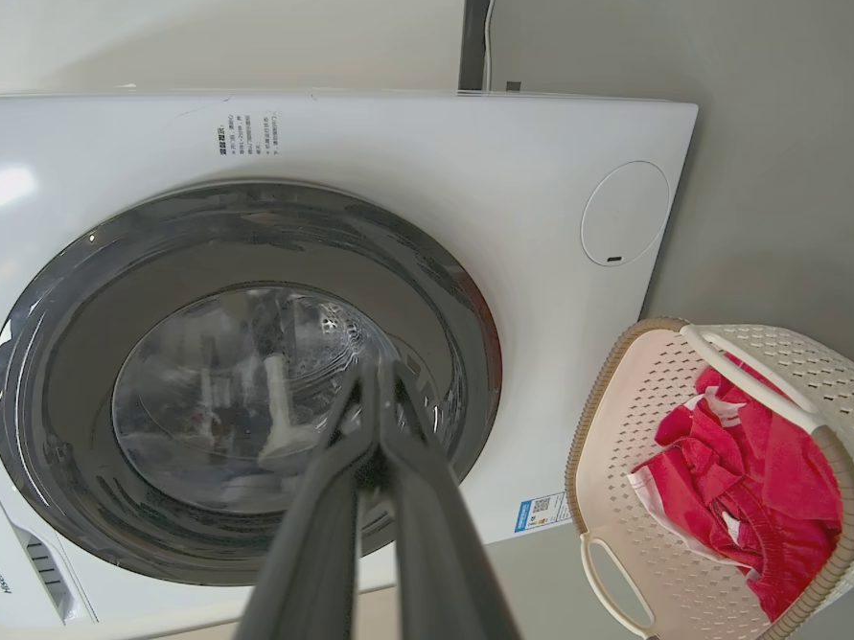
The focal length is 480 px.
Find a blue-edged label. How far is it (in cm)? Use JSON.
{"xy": [542, 512], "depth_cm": 71.6}
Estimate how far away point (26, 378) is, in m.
0.388
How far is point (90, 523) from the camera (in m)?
0.468
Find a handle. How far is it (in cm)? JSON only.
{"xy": [806, 421], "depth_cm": 28.4}
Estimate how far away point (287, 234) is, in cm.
38.1
